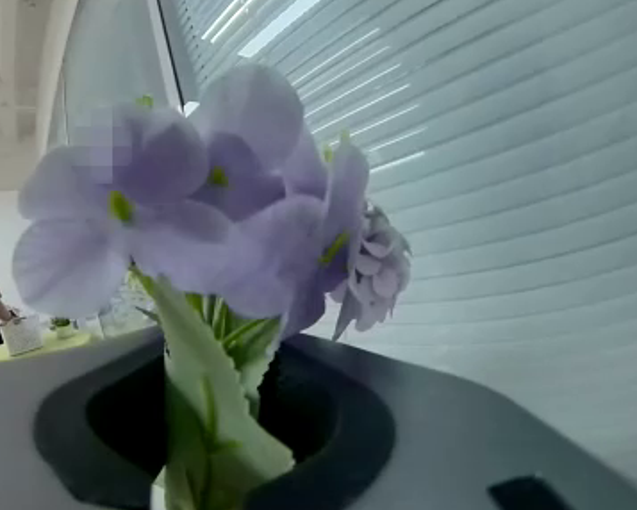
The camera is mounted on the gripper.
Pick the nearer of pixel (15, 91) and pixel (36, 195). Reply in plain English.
Comparing pixel (15, 91) and pixel (36, 195), the smaller distance from the camera belongs to pixel (36, 195).
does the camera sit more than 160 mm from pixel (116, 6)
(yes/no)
yes
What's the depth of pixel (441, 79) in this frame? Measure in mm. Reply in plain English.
From the viewpoint of this photo, pixel (441, 79) is 200 mm away.
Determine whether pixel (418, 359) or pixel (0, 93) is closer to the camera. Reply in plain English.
For pixel (418, 359) versus pixel (0, 93), closer to the camera is pixel (418, 359).
